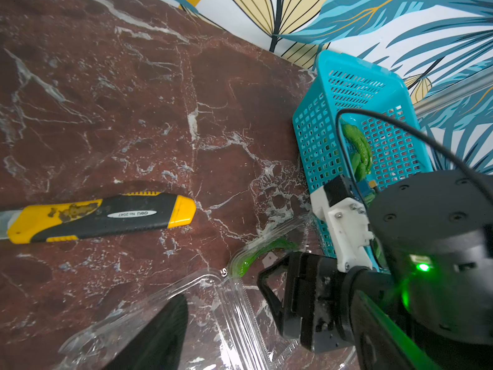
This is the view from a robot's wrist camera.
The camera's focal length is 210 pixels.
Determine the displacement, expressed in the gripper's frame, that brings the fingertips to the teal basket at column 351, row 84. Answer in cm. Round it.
14 centimetres to the right, 7 centimetres up and 33 centimetres forward
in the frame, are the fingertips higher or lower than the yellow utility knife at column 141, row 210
lower
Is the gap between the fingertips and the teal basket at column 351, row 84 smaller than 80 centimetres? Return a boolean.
true
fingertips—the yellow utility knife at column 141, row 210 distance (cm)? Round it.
16 centimetres
